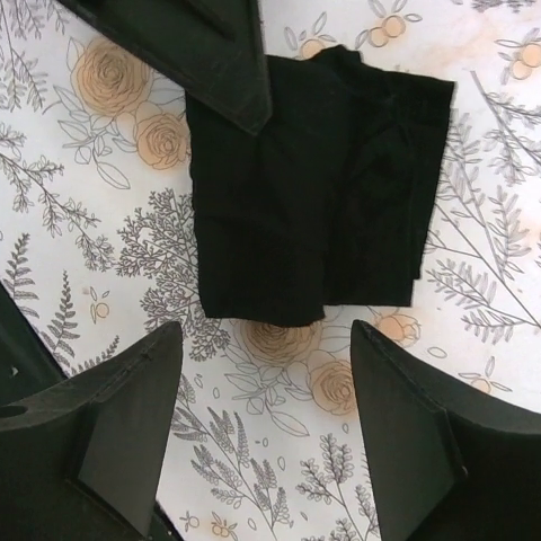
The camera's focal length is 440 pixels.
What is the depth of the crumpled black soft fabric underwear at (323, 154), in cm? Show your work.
True size ≈ 10.8 cm
Edges: (317, 54), (333, 304)
Size in the image = √((333 − 317)² + (304 − 54)²) = 251 px
Distance from the camera = focal length × true size / size in the image = 440 × 10.8 / 251 = 18.9 cm
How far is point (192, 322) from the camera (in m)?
0.220
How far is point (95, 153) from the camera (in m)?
0.220
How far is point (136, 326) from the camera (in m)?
0.224
